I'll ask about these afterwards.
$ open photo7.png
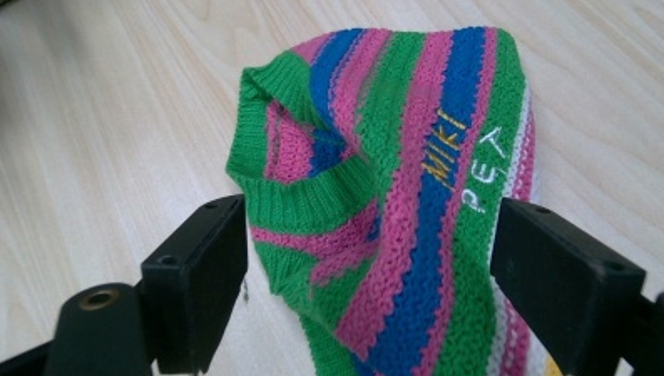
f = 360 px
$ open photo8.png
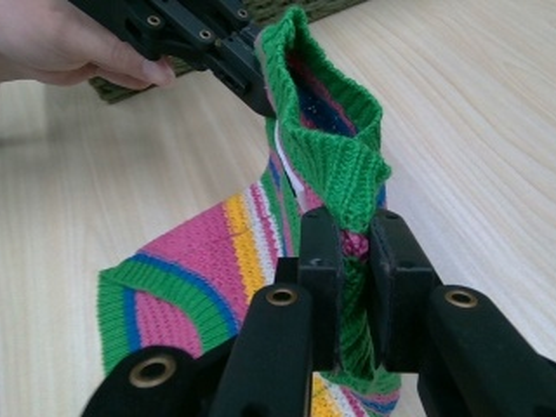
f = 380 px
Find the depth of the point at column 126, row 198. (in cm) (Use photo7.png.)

About 20.0 cm

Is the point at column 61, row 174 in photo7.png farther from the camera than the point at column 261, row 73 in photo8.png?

Yes

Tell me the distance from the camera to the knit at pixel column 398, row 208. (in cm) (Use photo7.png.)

About 12.3 cm

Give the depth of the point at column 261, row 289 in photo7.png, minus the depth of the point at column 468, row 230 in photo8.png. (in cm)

-5.6 cm

